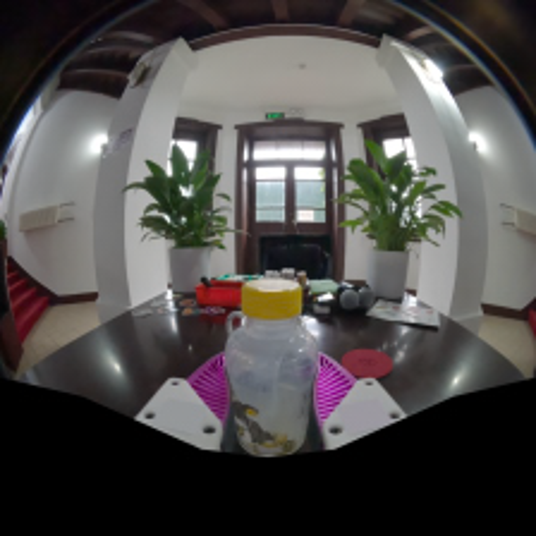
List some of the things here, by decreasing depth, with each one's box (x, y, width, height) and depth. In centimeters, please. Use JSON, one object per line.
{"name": "potted green plant", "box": [335, 139, 127, 160], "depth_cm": 64.0}
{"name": "potted green plant", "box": [124, 146, 113, 146], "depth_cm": 60.0}
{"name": "red box", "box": [196, 280, 48, 29], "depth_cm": 56.6}
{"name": "paper sheet", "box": [366, 299, 74, 29], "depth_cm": 47.1}
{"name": "red round coaster", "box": [342, 349, 50, 29], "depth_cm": 28.7}

